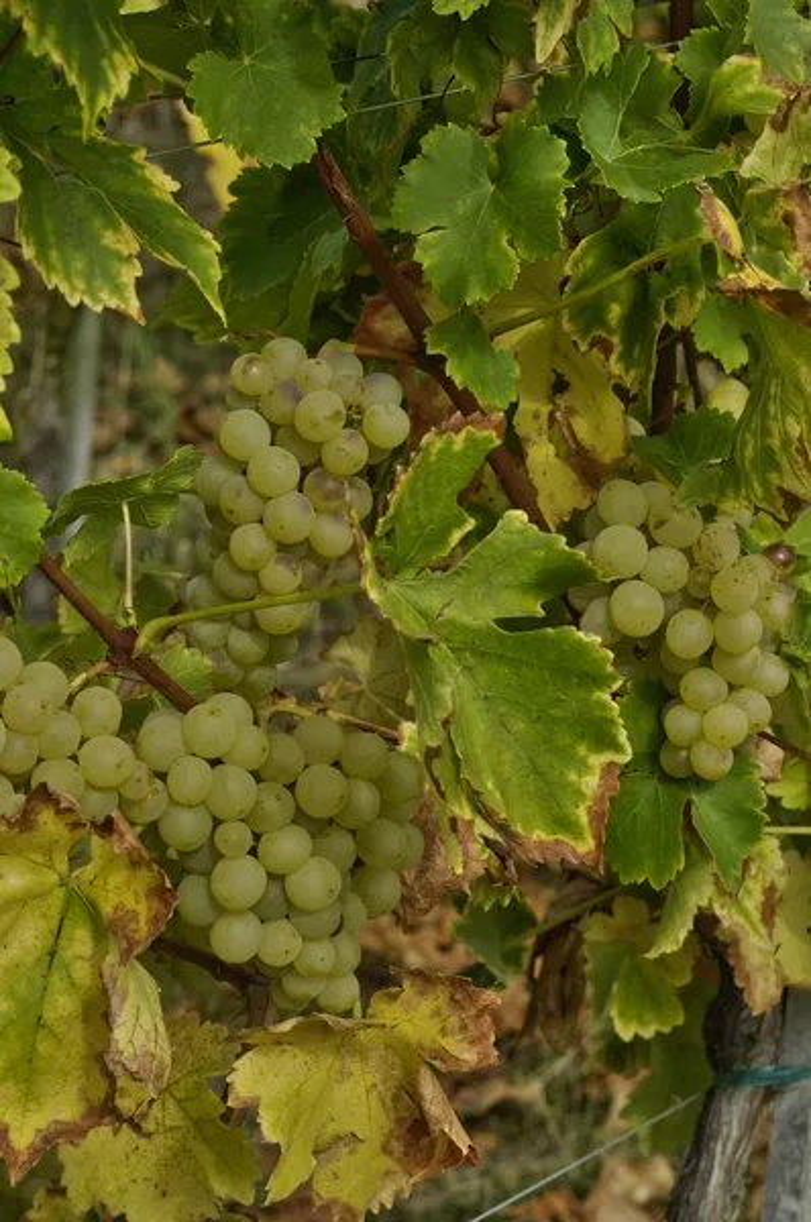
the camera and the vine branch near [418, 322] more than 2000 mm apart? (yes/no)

no

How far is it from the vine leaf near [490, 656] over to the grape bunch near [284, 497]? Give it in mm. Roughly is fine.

78

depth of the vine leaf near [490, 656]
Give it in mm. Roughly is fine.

671

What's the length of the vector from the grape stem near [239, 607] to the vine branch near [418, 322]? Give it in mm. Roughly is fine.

126

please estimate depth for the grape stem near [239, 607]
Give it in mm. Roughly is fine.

687

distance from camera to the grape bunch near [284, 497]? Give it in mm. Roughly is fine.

687

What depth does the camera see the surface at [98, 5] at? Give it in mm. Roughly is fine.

642

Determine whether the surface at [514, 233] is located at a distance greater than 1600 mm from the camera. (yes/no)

no

